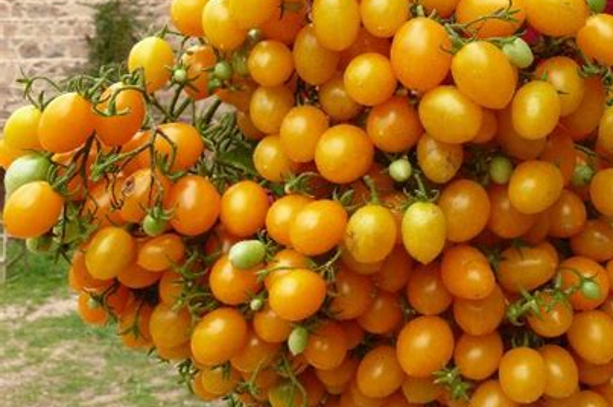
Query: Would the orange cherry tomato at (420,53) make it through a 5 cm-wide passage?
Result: yes
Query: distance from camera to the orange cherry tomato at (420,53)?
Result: 60.5 cm
